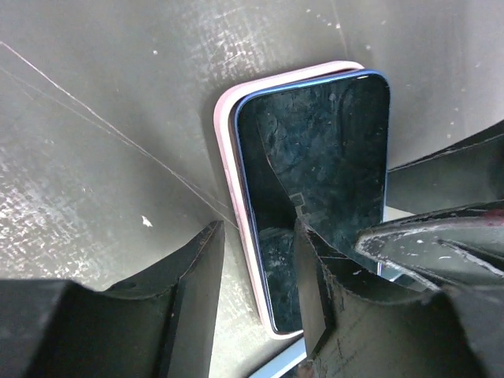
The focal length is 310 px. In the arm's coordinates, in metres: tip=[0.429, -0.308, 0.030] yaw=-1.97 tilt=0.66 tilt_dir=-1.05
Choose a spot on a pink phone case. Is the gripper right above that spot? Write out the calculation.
Pink phone case: at (223, 125)
Going straight down, the gripper lands at: (258, 229)
Offset right in the picture: about -0.015 m
Offset up in the picture: about 0.051 m
Picture right, in the arm's axes = (cos(yaw), sin(yaw)) = (cos(-1.97), sin(-1.97)) = (-0.389, -0.921)
Picture up, in the arm's axes = (-sin(yaw), cos(yaw)) = (0.921, -0.389)
Move = offset right * picture right + offset up * picture up = -0.015 * (-0.389, -0.921) + 0.051 * (0.921, -0.389) = (0.053, -0.006) m
Goal = tip + move = (0.429, -0.308) + (0.053, -0.006) = (0.482, -0.314) m
Length of the move = sqrt(0.053^2 + (-0.006)^2) = 0.053 m
Lined up (within 0.02 m)? 0.053 >= 0.02, so no
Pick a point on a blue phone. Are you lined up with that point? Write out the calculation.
Blue phone: at (312, 138)
Going straight down, the gripper lands at: (258, 229)
Offset right in the picture: about 0.024 m
Offset up in the picture: about 0.044 m
Picture right, in the arm's axes = (cos(yaw), sin(yaw)) = (cos(-1.97), sin(-1.97)) = (-0.389, -0.921)
Picture up, in the arm's axes = (-sin(yaw), cos(yaw)) = (0.921, -0.389)
Move = offset right * picture right + offset up * picture up = 0.024 * (-0.389, -0.921) + 0.044 * (0.921, -0.389) = (0.031, -0.039) m
Goal = tip + move = (0.429, -0.308) + (0.031, -0.039) = (0.460, -0.347) m
Length of the move = sqrt(0.031^2 + (-0.039)^2) = 0.050 m
Lined up (within 0.02 m)? 0.050 >= 0.02, so no
